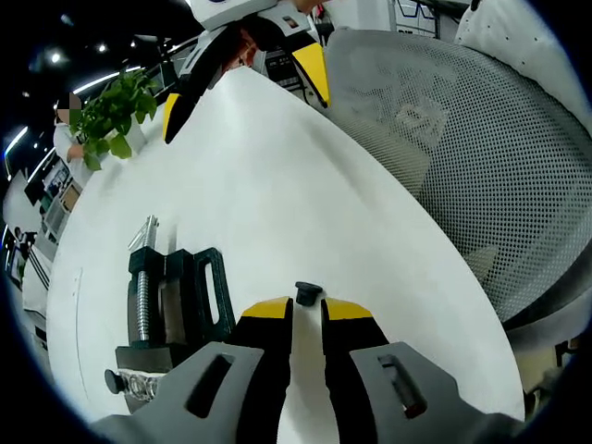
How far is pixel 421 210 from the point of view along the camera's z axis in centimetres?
15.7

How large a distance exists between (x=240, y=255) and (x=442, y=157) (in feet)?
0.728

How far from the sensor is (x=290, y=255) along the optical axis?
0.154m

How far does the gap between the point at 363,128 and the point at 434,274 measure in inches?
7.90

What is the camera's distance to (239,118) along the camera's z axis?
36.0cm

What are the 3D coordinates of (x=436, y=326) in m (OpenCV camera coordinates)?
(0.093, 0.079, 0.097)

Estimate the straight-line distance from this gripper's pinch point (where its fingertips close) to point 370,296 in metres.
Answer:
0.044

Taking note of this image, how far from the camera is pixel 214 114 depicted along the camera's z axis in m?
0.432

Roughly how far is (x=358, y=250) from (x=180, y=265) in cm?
14.7

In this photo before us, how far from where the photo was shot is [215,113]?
43.4 centimetres

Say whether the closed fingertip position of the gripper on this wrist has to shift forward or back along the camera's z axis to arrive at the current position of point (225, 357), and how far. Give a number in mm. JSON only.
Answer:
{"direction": "back", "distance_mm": 63}

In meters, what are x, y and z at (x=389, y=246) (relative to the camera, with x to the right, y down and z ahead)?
(0.068, 0.025, 0.143)

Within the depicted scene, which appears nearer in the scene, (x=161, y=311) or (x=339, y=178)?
(x=161, y=311)

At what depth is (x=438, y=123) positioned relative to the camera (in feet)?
0.510

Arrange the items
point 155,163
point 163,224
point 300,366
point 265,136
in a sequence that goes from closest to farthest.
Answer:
point 300,366
point 163,224
point 265,136
point 155,163

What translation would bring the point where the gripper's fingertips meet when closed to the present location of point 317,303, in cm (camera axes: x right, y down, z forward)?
(0.6, 0.4, 1.1)

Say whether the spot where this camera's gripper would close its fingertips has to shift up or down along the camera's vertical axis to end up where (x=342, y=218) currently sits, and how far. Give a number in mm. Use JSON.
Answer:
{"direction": "up", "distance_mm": 55}

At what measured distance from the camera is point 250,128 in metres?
0.314

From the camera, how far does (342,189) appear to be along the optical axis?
0.615 ft

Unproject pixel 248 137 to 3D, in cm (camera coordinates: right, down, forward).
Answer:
(-9.0, -12.6, 29.1)

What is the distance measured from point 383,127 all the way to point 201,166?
266 millimetres

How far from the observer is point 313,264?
14.6 cm

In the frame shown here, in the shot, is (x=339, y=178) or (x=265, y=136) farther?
(x=265, y=136)

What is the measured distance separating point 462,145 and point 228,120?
42.1 centimetres

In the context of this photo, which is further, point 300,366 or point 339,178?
point 339,178

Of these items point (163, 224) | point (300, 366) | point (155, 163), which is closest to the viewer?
point (300, 366)

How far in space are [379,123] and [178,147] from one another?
0.399m
